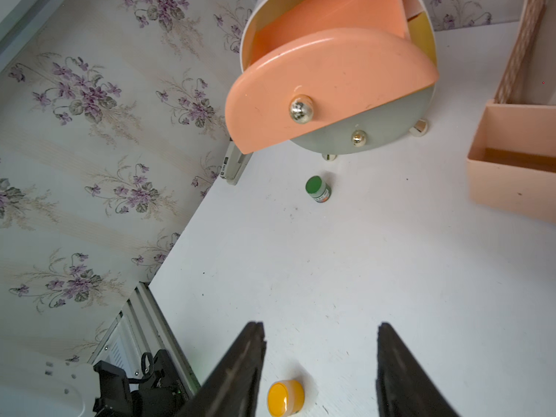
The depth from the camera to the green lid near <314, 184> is 408 millimetres.
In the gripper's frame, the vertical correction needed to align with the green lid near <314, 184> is 80 millimetres down.
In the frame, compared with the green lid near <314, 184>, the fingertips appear lower.
